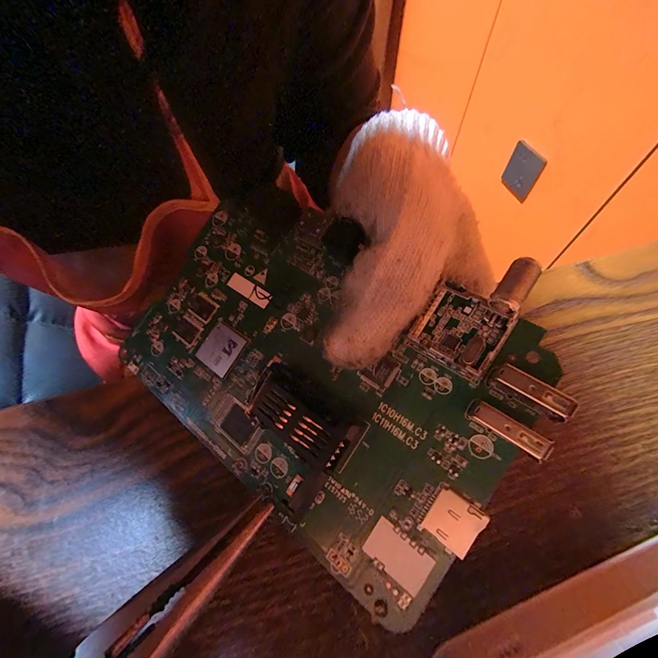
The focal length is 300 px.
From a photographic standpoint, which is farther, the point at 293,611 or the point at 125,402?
the point at 125,402

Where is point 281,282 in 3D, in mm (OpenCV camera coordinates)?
(-21, -21, 134)

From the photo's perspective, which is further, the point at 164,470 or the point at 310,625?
the point at 164,470

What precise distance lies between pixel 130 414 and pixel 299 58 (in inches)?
9.13

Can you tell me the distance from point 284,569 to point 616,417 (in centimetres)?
14.8

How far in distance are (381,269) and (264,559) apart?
0.364 feet

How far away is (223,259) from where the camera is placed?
0.147m

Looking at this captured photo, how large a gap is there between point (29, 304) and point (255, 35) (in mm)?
438

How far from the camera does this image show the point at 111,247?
0.236 m

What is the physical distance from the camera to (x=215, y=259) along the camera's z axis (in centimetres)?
14.9

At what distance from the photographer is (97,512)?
119mm

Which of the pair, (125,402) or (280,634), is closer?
(280,634)

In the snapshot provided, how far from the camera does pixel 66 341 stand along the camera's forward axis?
1.387 ft

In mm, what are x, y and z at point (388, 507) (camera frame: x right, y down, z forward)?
(20, 59, 99)

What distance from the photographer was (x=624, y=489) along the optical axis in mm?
115

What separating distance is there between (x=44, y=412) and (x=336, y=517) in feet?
0.463

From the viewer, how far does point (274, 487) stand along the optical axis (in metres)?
0.112

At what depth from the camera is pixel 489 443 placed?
0.309 feet

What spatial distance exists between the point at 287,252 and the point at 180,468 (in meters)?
0.104

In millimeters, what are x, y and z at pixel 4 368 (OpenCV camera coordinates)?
(-383, 47, 353)

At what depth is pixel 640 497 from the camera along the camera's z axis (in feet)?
0.372
